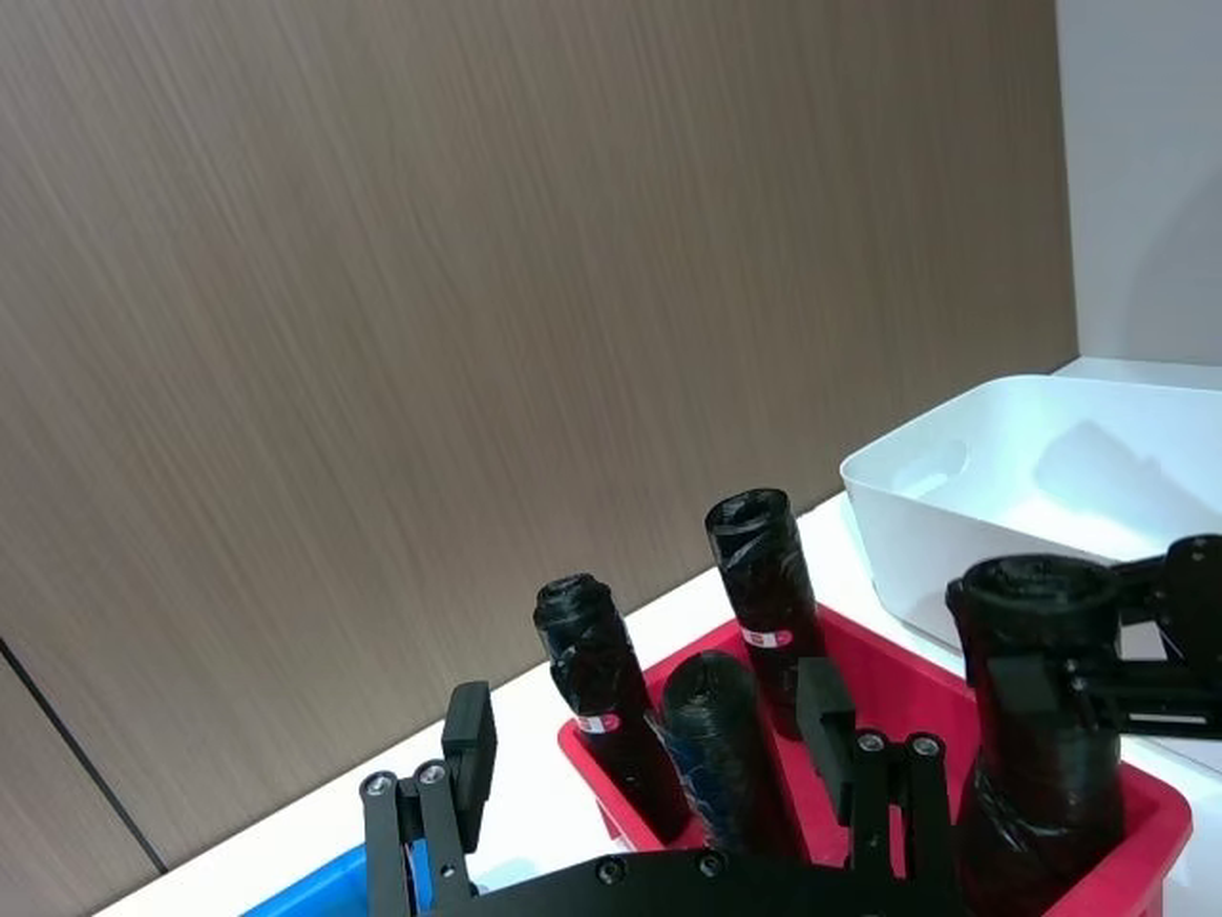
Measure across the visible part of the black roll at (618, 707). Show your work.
Physical span ≈ 3.9 cm
Edges: (576, 724), (648, 697)
Span in pixels = √((648 - 576)² + (724 - 697)²) = 77 px
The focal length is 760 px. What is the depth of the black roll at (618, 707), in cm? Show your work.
Depth = focal length × physical span / span in pixels = 760 × 3.9 / 77 = 38.5 cm
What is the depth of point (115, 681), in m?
0.472
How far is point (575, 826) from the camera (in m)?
0.447
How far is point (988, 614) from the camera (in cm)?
25.7
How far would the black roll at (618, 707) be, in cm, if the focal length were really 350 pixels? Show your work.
Depth = focal length × physical span / span in pixels = 350 × 3.9 / 77 = 17.7 cm
